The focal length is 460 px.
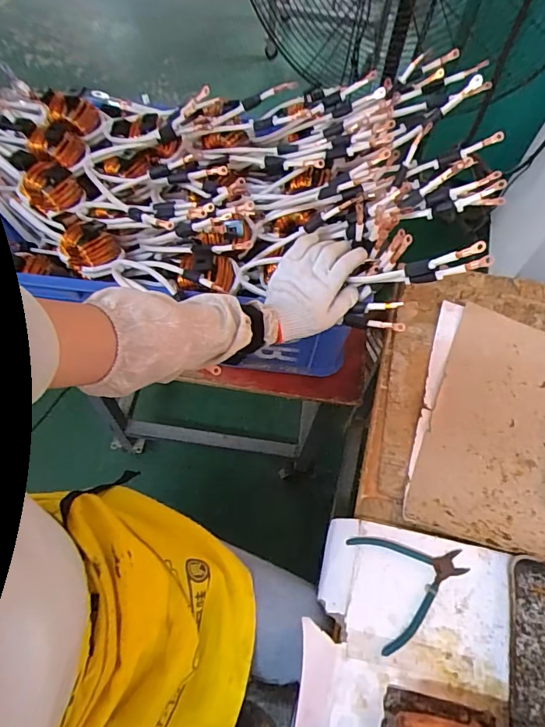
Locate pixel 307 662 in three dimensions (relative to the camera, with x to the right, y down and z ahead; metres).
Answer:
(0.040, 0.334, 0.513)

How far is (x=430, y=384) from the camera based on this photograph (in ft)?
2.416

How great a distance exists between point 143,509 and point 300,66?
147.8cm

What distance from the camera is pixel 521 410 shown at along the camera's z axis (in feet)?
2.371

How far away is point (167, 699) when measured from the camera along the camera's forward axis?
1.603 ft

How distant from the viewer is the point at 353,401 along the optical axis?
2.648 feet

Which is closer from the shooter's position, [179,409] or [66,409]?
[66,409]

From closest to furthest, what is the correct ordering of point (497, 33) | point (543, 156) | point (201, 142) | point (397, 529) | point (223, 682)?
point (223, 682), point (397, 529), point (201, 142), point (497, 33), point (543, 156)

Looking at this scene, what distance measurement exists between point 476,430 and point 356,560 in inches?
11.05

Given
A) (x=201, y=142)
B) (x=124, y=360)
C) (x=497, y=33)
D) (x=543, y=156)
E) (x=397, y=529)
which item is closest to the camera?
(x=124, y=360)

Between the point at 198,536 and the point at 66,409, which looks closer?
the point at 198,536

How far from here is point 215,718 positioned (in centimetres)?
51.2

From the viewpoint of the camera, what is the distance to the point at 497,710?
0.508 m

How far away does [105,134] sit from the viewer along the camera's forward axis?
754 mm

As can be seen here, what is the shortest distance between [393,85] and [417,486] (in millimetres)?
625

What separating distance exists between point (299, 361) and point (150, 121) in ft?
1.468

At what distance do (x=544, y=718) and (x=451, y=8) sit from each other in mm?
1398

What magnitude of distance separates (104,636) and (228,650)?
0.469 feet

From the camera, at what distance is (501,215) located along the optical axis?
1583 millimetres

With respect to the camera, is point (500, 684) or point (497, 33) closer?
point (500, 684)

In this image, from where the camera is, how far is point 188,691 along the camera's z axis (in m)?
0.536

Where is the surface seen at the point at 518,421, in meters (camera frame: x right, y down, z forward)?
(0.383, 0.090, 0.714)

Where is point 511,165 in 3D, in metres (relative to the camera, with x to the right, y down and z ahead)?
(0.868, -0.718, 1.660)
